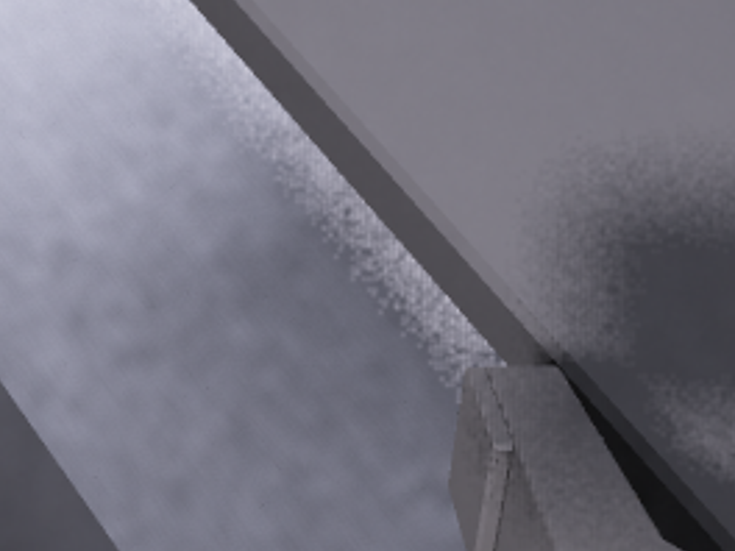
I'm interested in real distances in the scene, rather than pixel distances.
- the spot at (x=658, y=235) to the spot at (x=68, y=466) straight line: 838 mm.
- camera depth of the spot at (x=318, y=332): 990 mm.
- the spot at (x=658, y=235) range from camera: 189 mm.
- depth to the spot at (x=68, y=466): 947 mm.
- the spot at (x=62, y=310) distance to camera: 982 mm.
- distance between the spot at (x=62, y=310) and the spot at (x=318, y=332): 236 mm.
